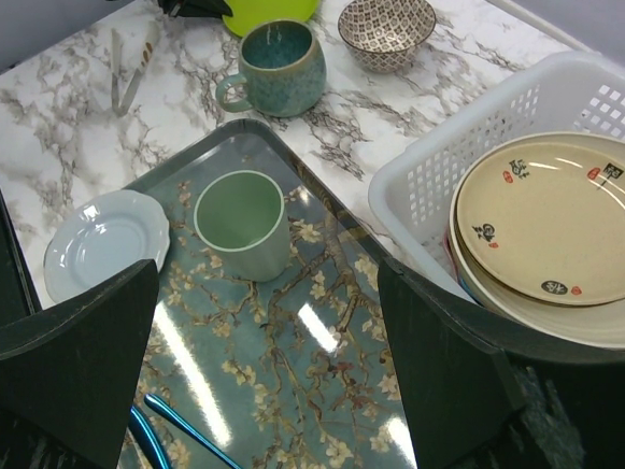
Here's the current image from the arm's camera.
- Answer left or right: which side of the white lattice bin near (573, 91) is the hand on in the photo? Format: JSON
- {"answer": "left"}
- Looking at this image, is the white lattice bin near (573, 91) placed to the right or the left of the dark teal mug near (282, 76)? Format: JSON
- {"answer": "right"}
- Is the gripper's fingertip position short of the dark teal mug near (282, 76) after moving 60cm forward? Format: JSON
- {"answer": false}
